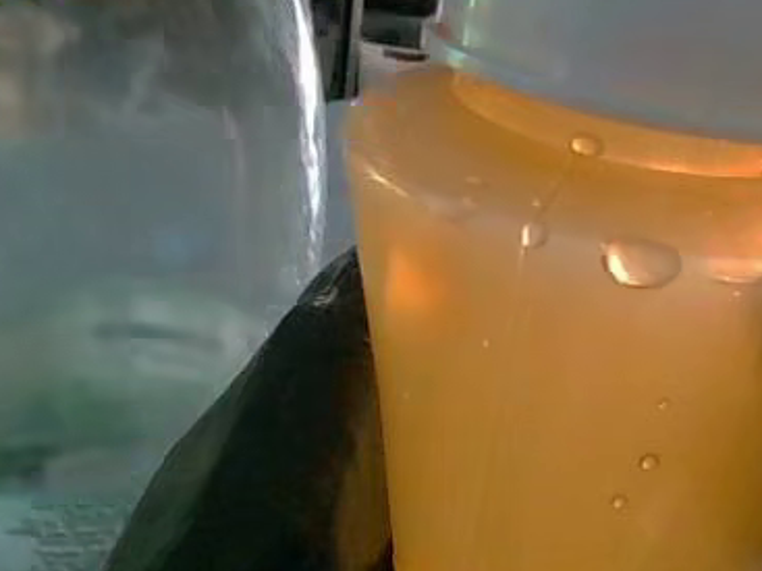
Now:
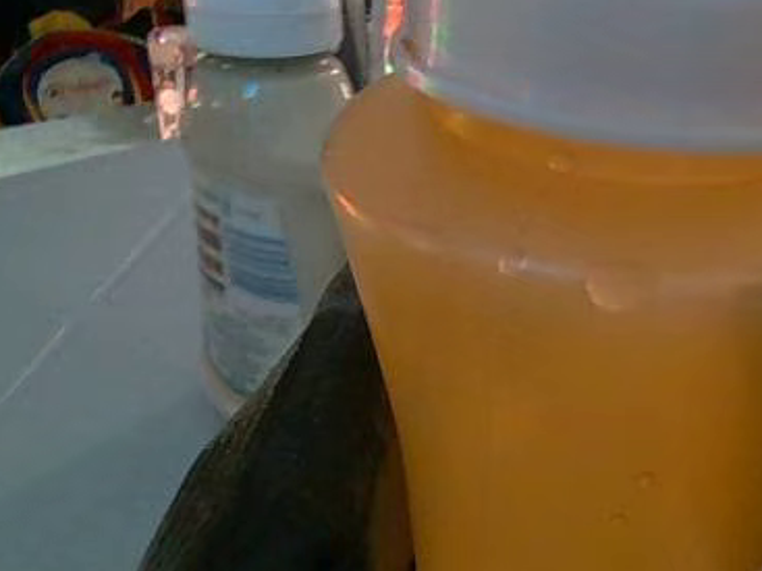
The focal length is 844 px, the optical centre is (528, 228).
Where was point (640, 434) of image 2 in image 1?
moved
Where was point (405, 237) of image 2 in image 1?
moved
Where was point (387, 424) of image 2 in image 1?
on the gripper
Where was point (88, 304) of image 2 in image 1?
out of view
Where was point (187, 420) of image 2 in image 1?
out of view
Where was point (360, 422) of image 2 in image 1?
on the gripper
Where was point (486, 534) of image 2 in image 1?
moved
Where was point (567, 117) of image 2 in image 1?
moved
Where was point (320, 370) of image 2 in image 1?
on the gripper
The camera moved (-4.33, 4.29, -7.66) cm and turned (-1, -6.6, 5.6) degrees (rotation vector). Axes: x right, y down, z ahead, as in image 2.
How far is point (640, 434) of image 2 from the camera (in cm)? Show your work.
In image 1: it moved, so can't triangulate
Estimated depth ≈ 5.9 cm
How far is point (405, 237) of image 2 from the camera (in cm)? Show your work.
In image 1: it moved, so can't triangulate
Estimated depth ≈ 5.7 cm
